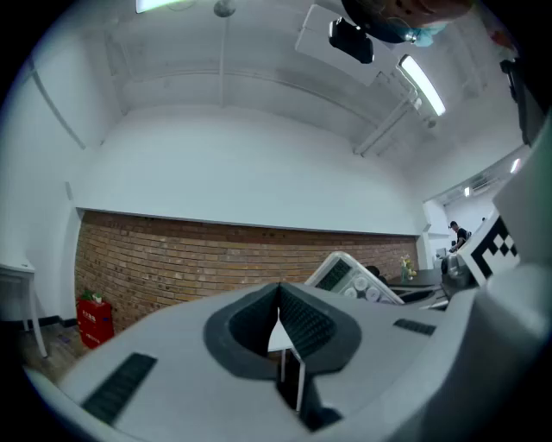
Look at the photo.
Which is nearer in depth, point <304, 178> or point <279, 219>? point <279, 219>
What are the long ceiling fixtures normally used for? They are normally used to light the room.
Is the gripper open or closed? The gripper looks nearly closed, with its jaws meeting at the far end.
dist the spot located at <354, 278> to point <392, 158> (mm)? Roughly 3411 mm.
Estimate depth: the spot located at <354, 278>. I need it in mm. The spot located at <354, 278> sits about 144 mm away.
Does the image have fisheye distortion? Yes, the view is strongly curved with dark corners, like a fisheye lens.
